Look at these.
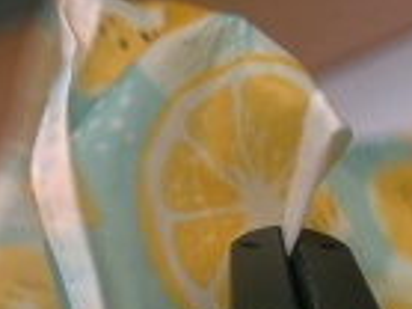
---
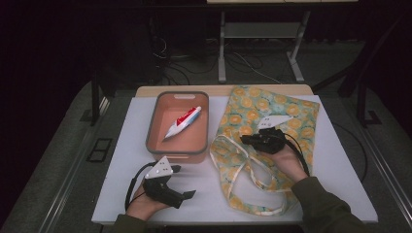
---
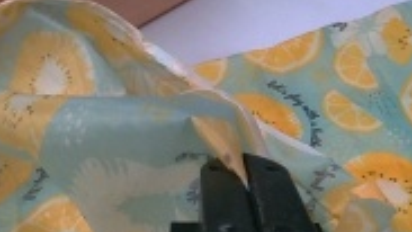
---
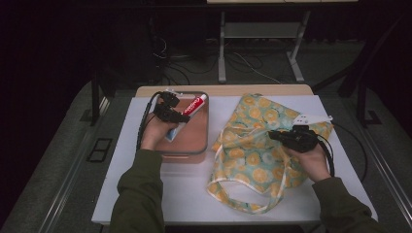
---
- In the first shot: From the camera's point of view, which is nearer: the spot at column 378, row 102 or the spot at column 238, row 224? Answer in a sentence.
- Between the spot at column 378, row 102 and the spot at column 238, row 224, the one closer to the camera is the spot at column 238, row 224.
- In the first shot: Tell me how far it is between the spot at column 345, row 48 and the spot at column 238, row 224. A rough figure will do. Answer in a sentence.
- The direct distance between the spot at column 345, row 48 and the spot at column 238, row 224 works out to 15cm.
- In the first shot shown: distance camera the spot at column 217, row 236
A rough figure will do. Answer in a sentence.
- In camera coordinates, the spot at column 217, row 236 has a depth of 14cm.
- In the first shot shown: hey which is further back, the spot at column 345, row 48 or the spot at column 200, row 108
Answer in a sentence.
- Comparing the spot at column 345, row 48 with the spot at column 200, row 108, the object at greater depth is the spot at column 345, row 48.
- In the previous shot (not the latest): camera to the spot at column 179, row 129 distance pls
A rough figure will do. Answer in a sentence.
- The z-distance from the camera to the spot at column 179, row 129 is 12cm.
